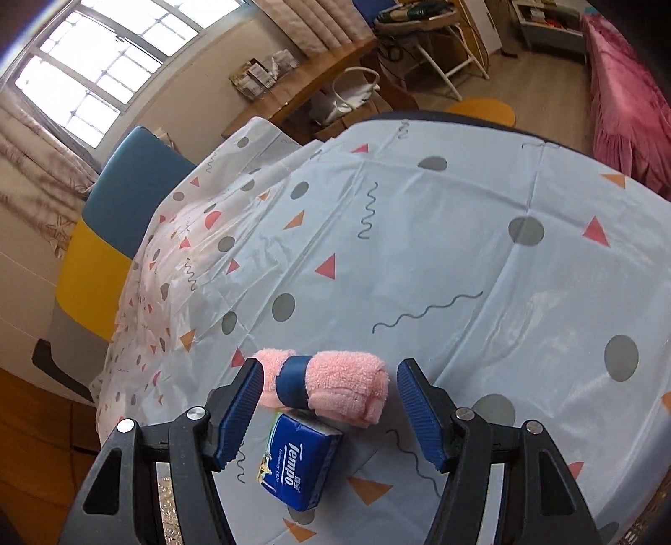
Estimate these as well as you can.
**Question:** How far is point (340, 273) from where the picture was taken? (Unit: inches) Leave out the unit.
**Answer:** 9

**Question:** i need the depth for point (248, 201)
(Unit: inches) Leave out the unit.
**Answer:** 16

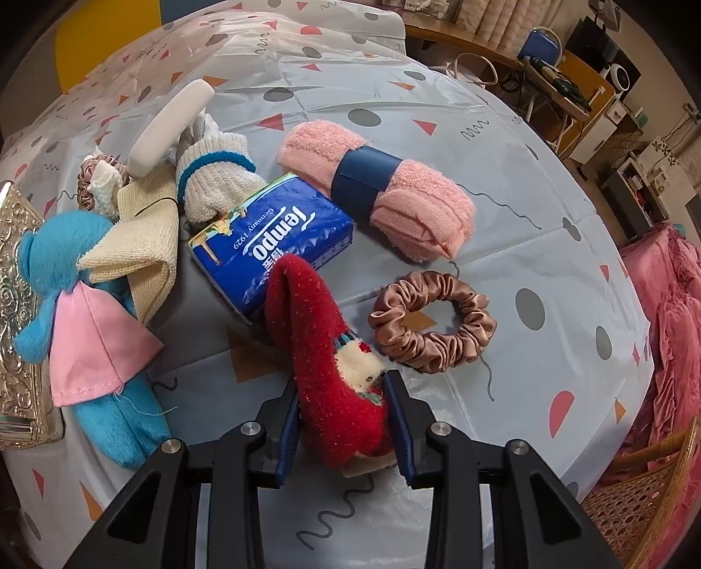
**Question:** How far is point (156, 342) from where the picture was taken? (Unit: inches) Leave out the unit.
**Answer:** 5

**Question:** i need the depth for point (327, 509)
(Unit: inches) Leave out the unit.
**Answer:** 4

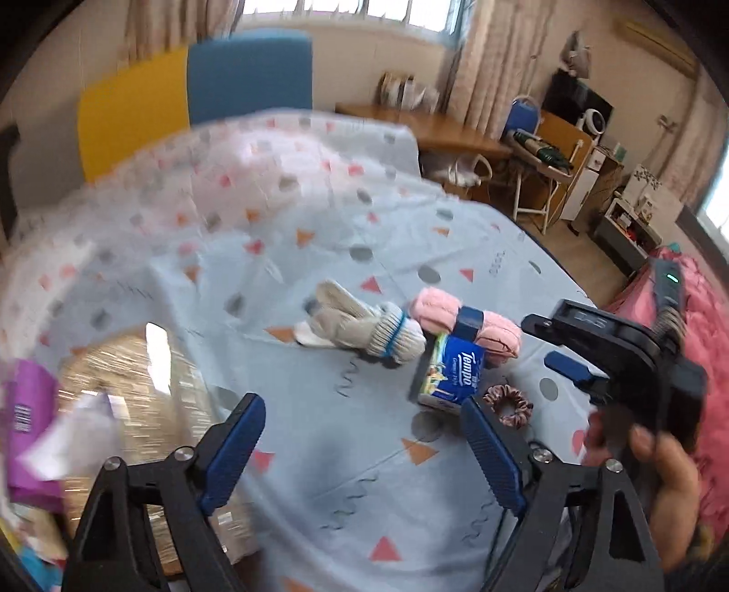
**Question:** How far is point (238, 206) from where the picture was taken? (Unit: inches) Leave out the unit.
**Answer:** 15

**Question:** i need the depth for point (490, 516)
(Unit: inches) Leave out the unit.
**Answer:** 7

